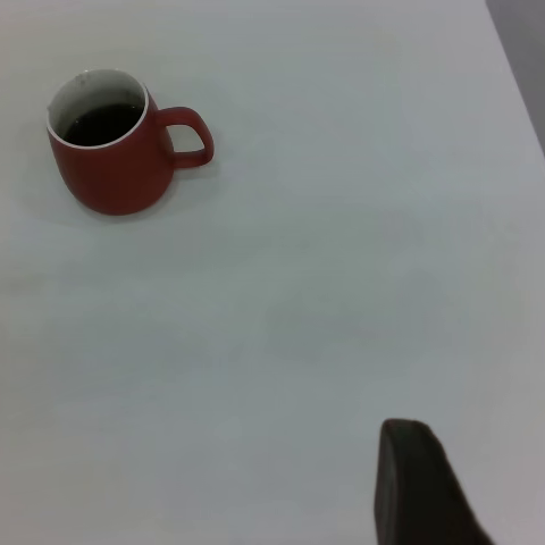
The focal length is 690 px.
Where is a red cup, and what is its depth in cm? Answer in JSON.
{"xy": [118, 176], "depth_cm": 52.4}
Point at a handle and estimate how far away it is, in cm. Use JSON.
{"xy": [172, 116], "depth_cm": 54.0}
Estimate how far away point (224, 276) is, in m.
0.533
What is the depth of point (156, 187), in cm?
55.9
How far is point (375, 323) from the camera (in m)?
0.501
